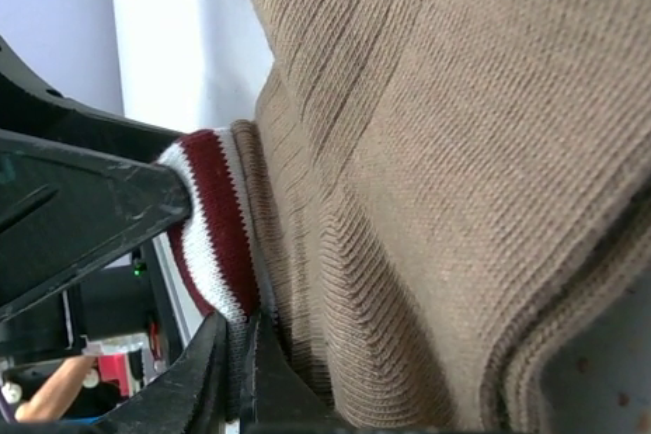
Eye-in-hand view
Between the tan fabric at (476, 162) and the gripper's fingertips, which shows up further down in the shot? In the shot, the gripper's fingertips appear further down.
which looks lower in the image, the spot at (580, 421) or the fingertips The spot at (580, 421) is lower in the image.
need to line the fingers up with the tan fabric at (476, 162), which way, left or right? Hmm, right.
